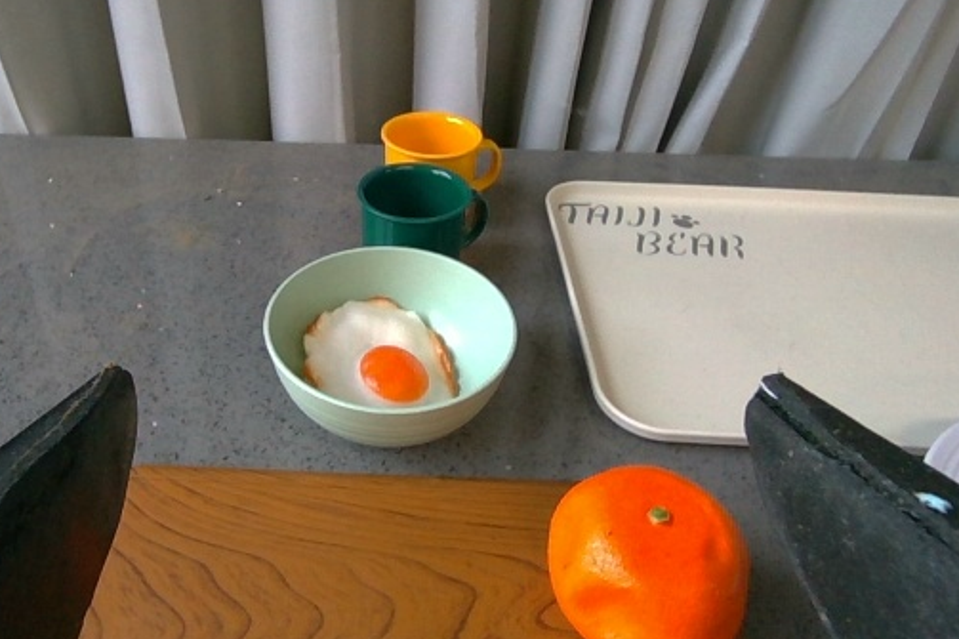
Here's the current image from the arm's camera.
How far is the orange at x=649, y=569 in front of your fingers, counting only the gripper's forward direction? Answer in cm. 9.1 centimetres.
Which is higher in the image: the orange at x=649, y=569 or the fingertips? The fingertips.
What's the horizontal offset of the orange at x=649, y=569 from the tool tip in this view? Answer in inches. Right 3.5 inches.
